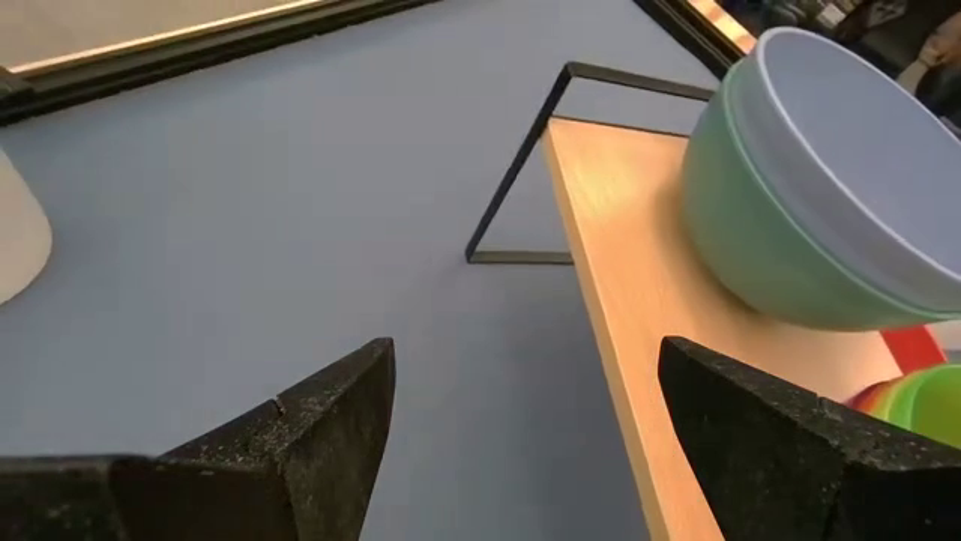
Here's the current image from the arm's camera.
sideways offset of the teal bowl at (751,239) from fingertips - right by 10.2 centimetres
